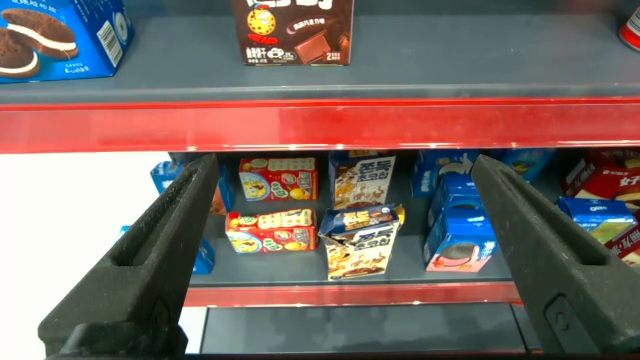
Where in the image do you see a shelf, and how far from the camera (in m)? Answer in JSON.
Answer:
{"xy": [320, 126], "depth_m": 0.256}

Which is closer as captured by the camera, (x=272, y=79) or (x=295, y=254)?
(x=272, y=79)

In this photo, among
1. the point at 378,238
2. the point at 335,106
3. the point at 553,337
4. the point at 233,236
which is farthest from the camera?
the point at 233,236

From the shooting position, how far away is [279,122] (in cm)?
25.4

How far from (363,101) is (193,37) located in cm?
17.8

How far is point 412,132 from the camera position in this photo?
0.26m

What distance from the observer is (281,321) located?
35.39 inches

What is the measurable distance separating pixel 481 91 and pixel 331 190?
1.326ft

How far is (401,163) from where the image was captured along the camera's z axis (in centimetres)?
70.6

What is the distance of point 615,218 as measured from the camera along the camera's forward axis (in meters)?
0.50

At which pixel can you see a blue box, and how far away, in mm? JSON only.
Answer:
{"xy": [60, 36], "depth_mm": 239}

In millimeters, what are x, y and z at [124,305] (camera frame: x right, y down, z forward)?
(-41, 26, 68)

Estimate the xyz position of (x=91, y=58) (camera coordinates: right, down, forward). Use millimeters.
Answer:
(-179, -97, 253)

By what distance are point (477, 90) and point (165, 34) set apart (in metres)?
0.28

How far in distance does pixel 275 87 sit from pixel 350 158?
301 mm

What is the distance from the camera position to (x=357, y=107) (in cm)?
25.0

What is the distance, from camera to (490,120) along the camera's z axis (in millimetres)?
256

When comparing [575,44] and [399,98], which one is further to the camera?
[575,44]

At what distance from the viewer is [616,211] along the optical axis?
0.51m

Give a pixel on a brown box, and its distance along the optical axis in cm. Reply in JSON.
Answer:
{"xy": [291, 29], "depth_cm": 24.9}
